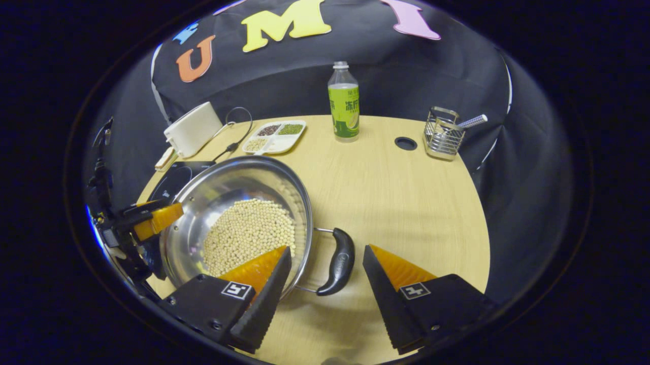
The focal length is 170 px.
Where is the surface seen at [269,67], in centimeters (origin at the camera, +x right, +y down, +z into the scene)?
(-21.7, -51.8, 43.8)

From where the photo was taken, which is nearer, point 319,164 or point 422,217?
point 422,217

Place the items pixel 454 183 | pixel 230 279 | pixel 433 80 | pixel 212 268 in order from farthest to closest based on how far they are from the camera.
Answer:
pixel 433 80 → pixel 454 183 → pixel 212 268 → pixel 230 279

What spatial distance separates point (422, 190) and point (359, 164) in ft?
0.457

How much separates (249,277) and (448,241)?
270 millimetres

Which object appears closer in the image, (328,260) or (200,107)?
(328,260)

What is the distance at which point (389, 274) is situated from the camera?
0.091m

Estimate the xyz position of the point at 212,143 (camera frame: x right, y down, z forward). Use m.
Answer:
(-0.434, -0.188, 0.496)

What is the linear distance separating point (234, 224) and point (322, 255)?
164 mm

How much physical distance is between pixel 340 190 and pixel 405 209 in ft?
0.389

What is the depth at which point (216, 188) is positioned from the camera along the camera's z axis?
26.0cm

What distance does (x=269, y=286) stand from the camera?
0.079 meters

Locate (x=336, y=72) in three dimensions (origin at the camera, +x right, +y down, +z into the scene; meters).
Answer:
(0.022, -0.259, 0.250)

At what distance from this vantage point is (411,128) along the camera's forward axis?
40.4 cm

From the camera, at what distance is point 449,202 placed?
0.238m

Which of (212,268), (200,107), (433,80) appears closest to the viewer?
(212,268)

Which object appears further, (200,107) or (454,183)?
(200,107)

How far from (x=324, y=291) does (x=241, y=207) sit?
220 millimetres

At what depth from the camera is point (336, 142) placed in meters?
0.386

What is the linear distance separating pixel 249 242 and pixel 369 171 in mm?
261

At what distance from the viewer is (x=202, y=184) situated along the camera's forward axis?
24.5 centimetres

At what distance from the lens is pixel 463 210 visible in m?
0.221

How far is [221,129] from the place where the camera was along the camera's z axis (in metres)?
0.541
